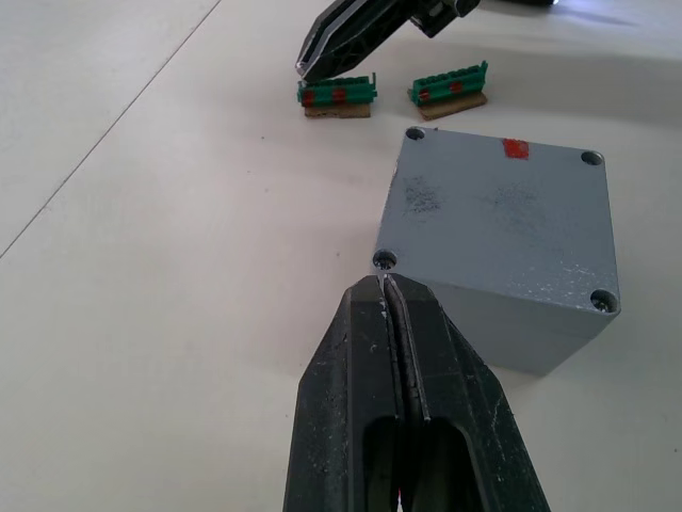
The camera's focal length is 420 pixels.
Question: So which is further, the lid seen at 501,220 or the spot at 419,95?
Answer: the spot at 419,95

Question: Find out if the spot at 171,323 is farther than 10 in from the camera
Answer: no

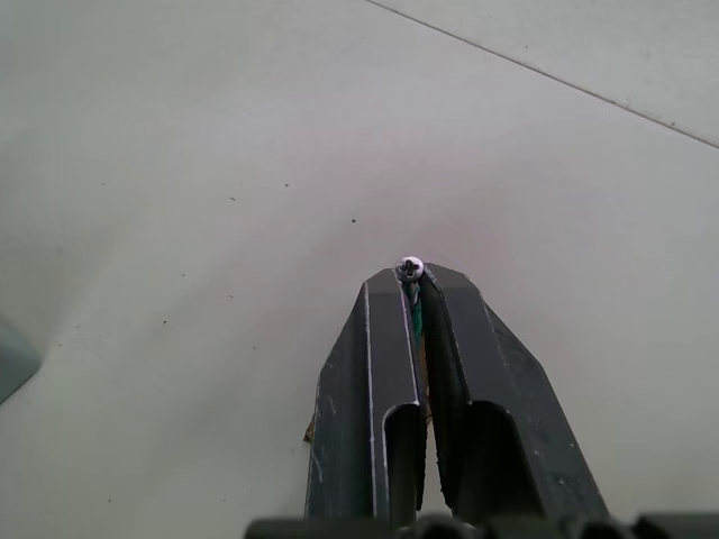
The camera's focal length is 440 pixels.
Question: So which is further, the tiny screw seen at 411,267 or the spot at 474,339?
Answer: the tiny screw seen at 411,267

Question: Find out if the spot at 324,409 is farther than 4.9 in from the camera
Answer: no

